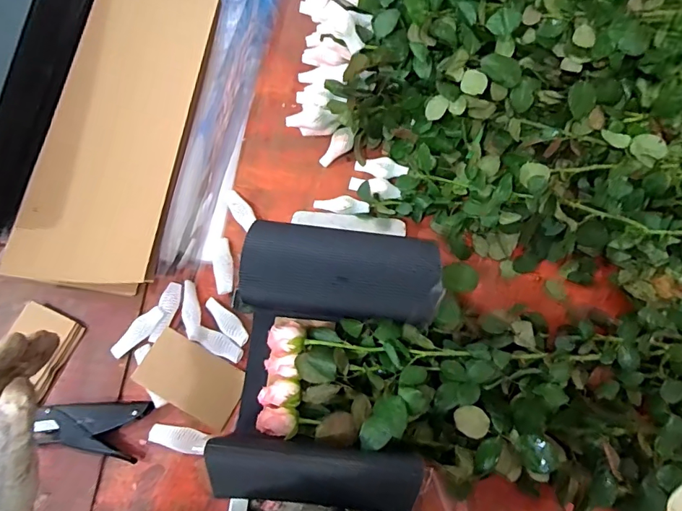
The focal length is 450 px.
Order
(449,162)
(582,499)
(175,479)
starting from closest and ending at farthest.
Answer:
(582,499) < (175,479) < (449,162)

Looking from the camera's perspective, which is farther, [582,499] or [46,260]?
[46,260]

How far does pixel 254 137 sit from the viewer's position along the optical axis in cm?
76.7

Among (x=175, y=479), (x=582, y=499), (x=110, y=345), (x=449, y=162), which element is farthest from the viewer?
(x=449, y=162)

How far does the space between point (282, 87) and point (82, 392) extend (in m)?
0.590

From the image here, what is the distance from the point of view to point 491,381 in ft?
1.734

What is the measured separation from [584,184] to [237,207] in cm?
53.4

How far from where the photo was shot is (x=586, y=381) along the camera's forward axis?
553 millimetres

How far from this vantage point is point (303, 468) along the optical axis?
0.459 m

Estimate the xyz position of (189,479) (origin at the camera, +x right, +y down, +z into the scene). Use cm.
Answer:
(-19.5, 29.0, 57.7)

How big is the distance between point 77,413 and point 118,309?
0.480 ft

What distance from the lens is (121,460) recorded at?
0.590 meters

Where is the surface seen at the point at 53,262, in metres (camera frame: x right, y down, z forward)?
(-0.423, 0.010, 0.657)

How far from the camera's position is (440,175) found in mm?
721

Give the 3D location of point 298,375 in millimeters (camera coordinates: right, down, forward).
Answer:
(-50, 143, 530)

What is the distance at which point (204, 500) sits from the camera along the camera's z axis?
57.0 cm

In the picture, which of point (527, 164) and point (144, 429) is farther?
point (527, 164)

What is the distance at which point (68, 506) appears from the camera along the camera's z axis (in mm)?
581

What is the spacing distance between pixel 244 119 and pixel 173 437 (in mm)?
515

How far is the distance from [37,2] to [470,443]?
0.883 m

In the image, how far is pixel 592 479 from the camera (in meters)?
0.521

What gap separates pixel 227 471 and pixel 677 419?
1.713 ft

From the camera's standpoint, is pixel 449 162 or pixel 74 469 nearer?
pixel 74 469
